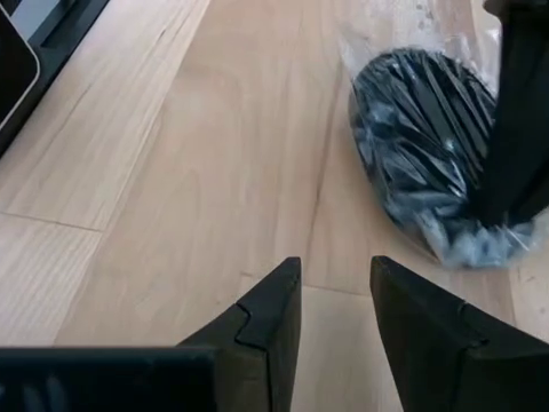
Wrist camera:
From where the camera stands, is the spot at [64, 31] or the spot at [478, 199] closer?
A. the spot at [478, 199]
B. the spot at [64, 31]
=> A
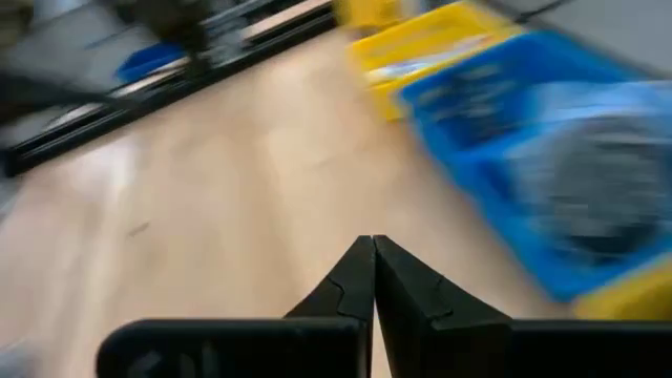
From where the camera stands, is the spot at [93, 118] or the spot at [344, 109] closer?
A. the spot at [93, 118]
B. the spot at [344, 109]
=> B
